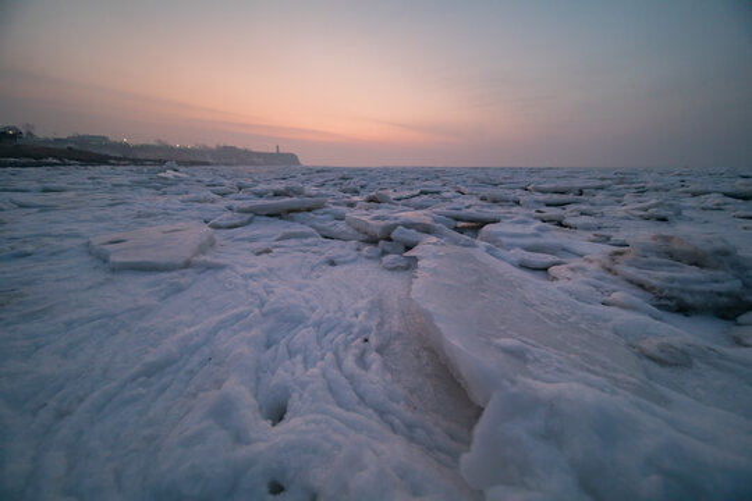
Prompt: Of the ice chunk near 536,240 and the sea ice near 153,247, which has the smaller depth?
Response: sea ice

